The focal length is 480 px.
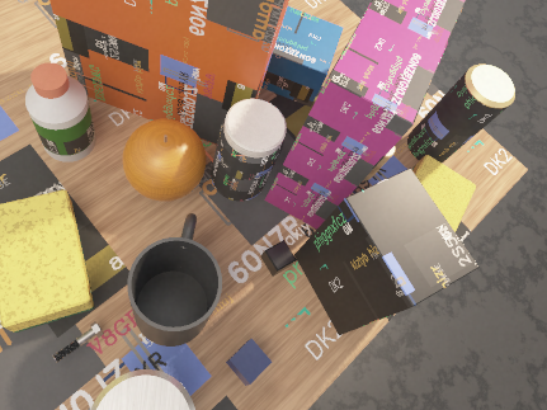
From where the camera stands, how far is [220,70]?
1.376 feet

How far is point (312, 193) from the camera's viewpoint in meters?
0.466

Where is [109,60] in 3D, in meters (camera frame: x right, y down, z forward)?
(-0.161, -0.142, 0.453)

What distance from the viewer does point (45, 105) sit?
1.354 feet

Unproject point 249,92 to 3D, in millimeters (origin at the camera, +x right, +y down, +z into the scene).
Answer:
(-22, -105, 435)

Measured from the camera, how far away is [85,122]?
0.453 m

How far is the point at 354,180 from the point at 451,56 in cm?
168.8

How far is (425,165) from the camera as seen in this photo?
55.2 centimetres

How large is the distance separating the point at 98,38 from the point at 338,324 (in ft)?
1.167

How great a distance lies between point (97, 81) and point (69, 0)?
11.1cm

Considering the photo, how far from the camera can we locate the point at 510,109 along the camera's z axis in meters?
1.835

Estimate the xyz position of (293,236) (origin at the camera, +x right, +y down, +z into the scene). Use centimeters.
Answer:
(2.1, 3.3, 51.8)

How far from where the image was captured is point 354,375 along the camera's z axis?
1342 millimetres

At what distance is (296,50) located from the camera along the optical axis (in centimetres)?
53.1

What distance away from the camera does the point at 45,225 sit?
1.405 ft
